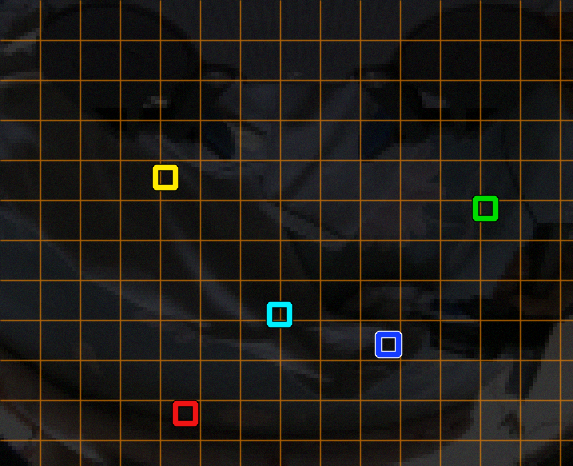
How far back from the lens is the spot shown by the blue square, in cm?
31.5
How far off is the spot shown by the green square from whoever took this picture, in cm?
26.2
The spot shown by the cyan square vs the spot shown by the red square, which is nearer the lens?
spot shown by the cyan square
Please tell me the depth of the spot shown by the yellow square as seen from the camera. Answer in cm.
19.7
